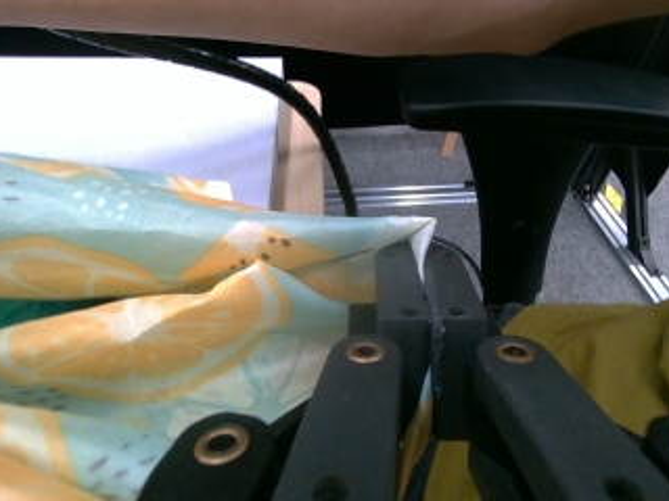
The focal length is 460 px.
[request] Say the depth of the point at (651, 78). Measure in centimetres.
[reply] 33 centimetres
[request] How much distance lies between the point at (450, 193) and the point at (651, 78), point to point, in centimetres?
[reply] 103 centimetres
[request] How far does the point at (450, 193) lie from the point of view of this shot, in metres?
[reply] 1.36 metres
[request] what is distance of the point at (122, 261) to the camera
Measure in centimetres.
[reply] 12 centimetres
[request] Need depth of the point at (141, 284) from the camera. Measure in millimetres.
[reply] 124 millimetres
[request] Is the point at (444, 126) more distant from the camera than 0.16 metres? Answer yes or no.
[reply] yes
